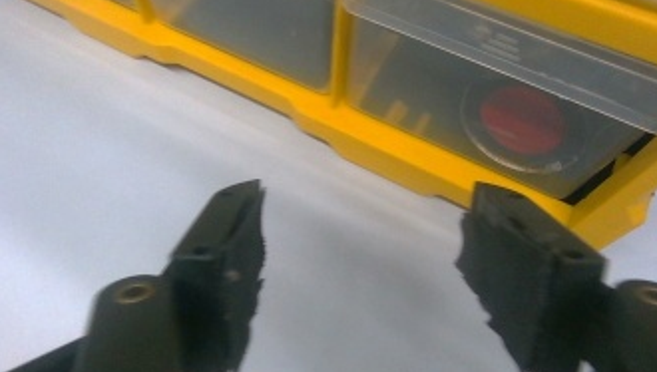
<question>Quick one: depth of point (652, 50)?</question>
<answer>0.121 m.</answer>
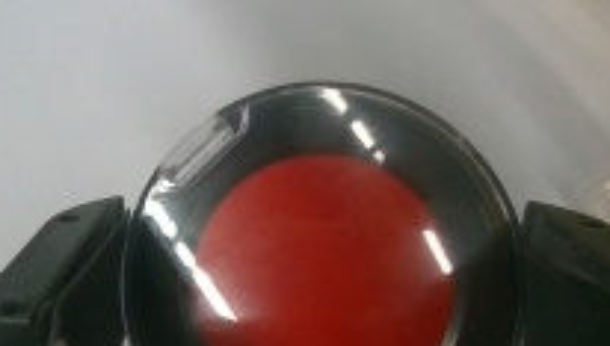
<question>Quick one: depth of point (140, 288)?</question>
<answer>0.085 m.</answer>
